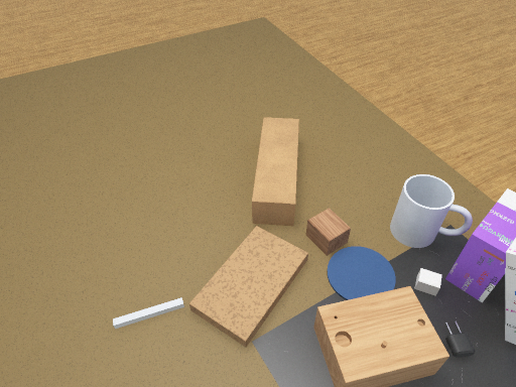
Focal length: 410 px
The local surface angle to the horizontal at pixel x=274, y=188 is 0°.
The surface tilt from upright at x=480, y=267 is 0°.
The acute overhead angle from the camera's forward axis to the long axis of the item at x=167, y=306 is 71°.
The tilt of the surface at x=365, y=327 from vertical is 90°.
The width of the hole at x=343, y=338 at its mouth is 2.0 centimetres.
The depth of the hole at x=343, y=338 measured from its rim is 1.0 centimetres.
